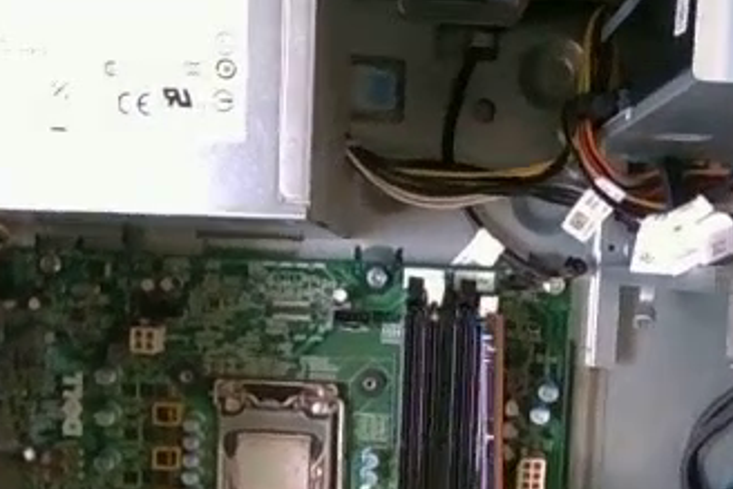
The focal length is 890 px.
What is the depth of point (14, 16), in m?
0.209
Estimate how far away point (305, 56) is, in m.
0.213
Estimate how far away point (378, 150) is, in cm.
36.3
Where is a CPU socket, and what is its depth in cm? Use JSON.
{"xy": [280, 425], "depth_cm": 36.1}
